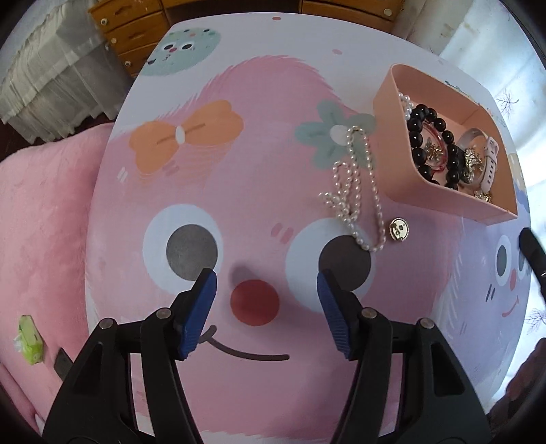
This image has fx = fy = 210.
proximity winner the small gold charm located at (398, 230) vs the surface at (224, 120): the small gold charm located at (398, 230)
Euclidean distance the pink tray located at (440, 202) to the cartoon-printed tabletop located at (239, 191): 16.7 cm
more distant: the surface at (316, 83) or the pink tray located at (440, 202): the surface at (316, 83)
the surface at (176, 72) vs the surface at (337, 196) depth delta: 3.7 cm
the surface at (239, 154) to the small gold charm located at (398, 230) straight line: 14.4 cm
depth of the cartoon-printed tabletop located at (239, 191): 15.9 cm
